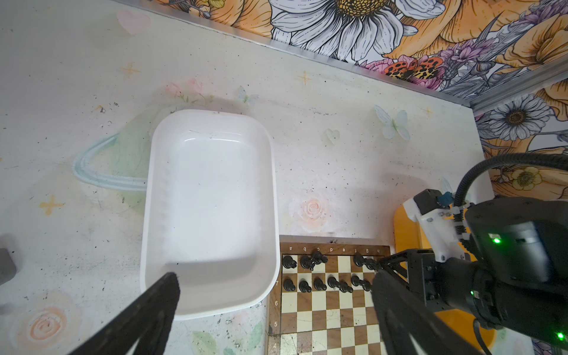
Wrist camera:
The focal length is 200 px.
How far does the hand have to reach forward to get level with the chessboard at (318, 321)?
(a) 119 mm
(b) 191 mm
a
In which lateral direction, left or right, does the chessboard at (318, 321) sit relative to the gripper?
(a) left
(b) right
b
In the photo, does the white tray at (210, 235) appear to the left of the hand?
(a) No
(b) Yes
b
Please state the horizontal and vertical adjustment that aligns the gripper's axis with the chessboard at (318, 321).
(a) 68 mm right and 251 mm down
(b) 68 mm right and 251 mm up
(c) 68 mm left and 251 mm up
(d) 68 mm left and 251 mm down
a
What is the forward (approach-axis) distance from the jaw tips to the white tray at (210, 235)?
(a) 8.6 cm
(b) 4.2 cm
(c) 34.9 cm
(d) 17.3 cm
d
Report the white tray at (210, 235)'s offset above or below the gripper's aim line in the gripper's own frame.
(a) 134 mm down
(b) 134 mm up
a
